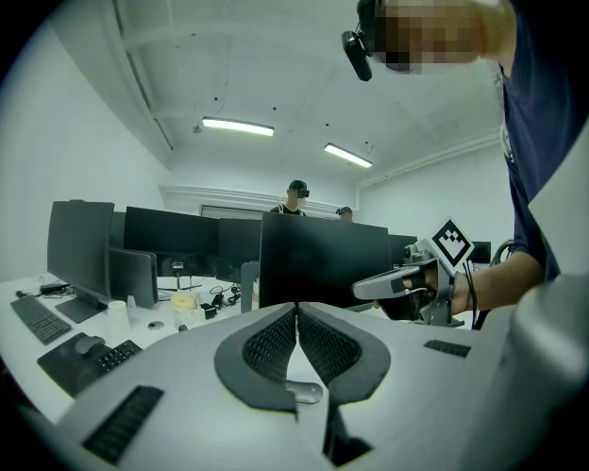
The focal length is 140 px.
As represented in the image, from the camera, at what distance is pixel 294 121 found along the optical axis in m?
2.33

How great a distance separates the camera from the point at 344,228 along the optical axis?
484 mm

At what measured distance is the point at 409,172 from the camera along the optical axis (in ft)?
8.47

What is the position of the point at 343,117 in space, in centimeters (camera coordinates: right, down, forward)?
(91.6, -221.8, 214.7)

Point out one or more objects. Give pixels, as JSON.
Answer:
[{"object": "mouse", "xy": [308, 394]}]

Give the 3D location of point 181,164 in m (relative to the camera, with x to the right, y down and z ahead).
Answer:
(-2.610, -1.638, 2.586)

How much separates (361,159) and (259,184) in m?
2.34

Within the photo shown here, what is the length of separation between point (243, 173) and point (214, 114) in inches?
54.35

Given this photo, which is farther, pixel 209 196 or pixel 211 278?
pixel 209 196

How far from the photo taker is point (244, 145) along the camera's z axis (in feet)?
9.55

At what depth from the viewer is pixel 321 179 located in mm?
3692

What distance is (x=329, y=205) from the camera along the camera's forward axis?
366.3 cm

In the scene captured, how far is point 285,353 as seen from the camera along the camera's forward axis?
8.4 cm

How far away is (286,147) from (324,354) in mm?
3616

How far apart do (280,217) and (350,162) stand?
12.935ft

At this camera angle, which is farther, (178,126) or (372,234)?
(178,126)

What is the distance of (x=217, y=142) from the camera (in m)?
2.70

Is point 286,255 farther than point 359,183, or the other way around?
point 359,183
